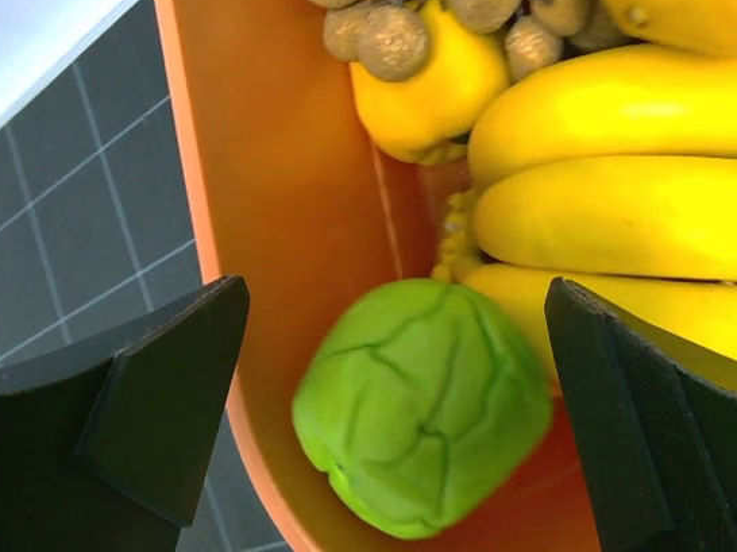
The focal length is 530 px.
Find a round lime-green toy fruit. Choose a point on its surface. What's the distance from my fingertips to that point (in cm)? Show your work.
Where the fingertips would meet: pixel (394, 291), depth ≈ 14.9 cm
Round lime-green toy fruit: pixel (421, 406), depth ≈ 13.1 cm
Ahead = object depth − fingertip depth = 13.1 − 14.9 = -1.8 cm
Right of the fingertips ≈ 0.7 cm
Down from the fingertips ≈ 2.7 cm
Straight-line distance = √(ahead² + right² + down²) = √((-1.8)² + 0.7² + 2.7²) = 3.3 cm
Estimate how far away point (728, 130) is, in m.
0.147
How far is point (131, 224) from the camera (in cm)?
40.7
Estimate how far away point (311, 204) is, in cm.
18.9
